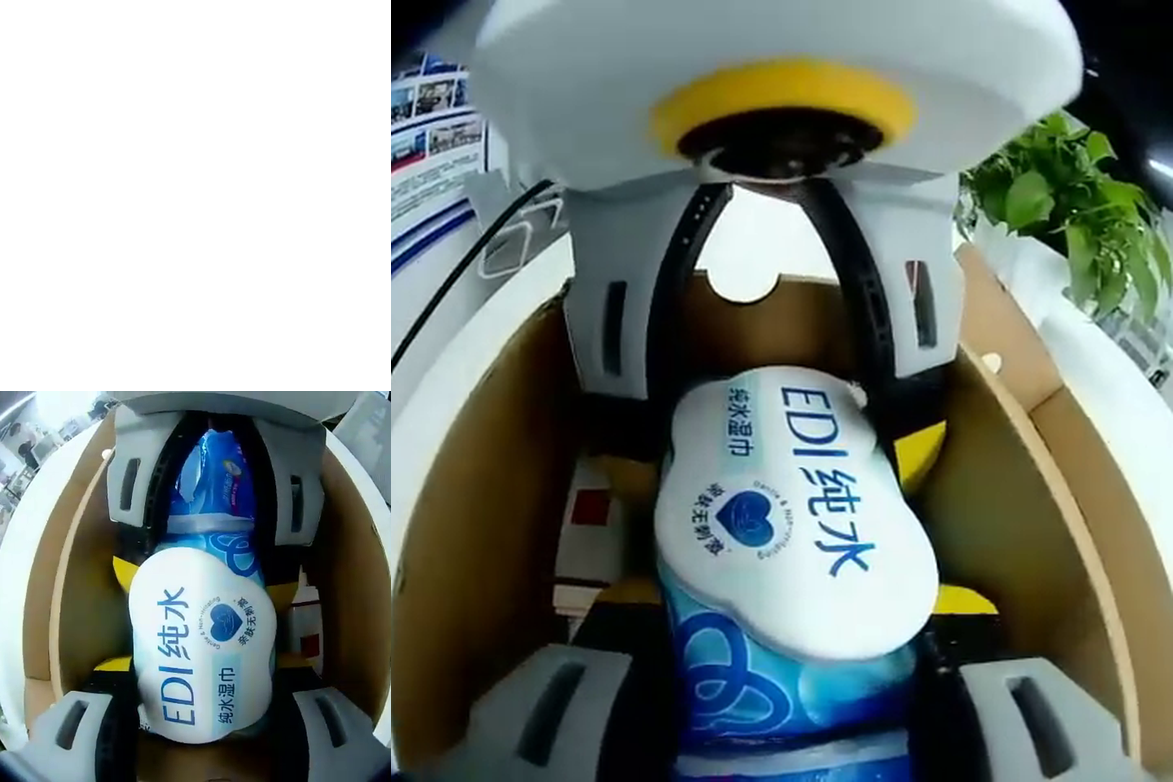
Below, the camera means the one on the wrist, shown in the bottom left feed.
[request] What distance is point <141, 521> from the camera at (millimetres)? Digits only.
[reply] 77
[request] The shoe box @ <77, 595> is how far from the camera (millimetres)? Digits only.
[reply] 72
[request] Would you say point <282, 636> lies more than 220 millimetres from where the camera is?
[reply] No
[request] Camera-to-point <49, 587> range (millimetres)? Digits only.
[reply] 159
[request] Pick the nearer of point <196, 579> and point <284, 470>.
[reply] point <284, 470>
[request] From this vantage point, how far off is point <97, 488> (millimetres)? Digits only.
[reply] 82
